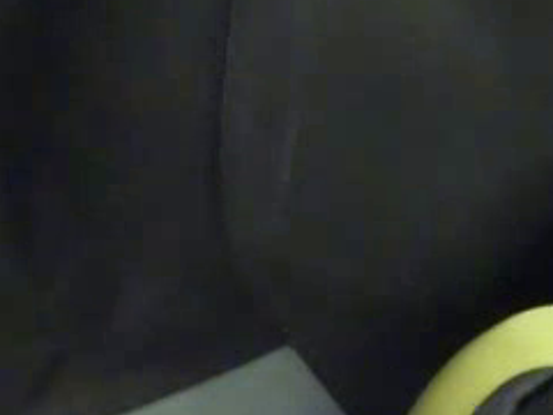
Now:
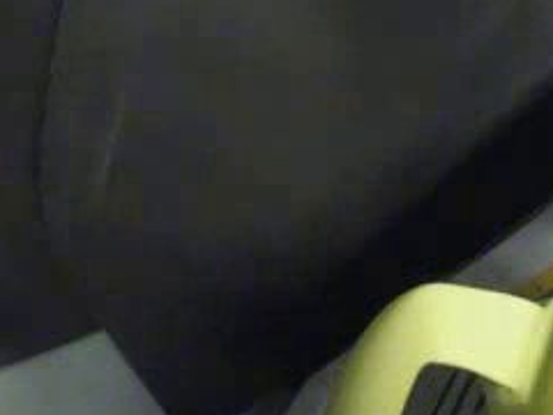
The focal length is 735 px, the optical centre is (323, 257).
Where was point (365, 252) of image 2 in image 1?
[541, 246]
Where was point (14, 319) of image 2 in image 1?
[203, 336]
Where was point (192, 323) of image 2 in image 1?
[380, 330]
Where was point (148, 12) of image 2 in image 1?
[312, 27]
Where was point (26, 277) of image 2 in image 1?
[213, 294]
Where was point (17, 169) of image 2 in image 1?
[198, 189]
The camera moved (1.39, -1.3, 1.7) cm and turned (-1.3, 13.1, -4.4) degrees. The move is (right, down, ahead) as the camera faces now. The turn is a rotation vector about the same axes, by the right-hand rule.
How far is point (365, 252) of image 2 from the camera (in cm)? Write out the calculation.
Match in image 1: (541, 246)
Lens distortion: too large to triangulate
Estimated depth: about 75.5 cm
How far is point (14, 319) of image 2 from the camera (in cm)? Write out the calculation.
Match in image 1: (203, 336)
Lens distortion: too large to triangulate
Estimated depth: about 83.0 cm
